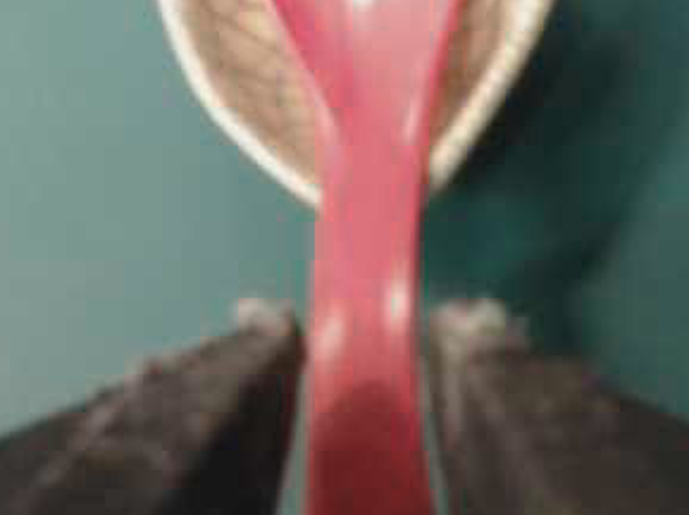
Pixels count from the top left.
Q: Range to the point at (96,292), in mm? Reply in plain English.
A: From the viewpoint of this photo, the point at (96,292) is 238 millimeters away.
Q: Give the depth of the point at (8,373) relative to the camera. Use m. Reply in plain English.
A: The range from the camera to the point at (8,373) is 0.235 meters.
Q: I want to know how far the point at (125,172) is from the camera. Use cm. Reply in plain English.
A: Relative to the camera, the point at (125,172) sits at a depth of 24.9 centimeters.
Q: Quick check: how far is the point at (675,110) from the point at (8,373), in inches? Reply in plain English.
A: Straight-line distance, the point at (675,110) to the point at (8,373): 4.2 inches.
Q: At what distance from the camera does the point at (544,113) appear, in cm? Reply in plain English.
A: The point at (544,113) lies at roughly 23.2 centimeters from the camera.
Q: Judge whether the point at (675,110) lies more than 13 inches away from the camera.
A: no
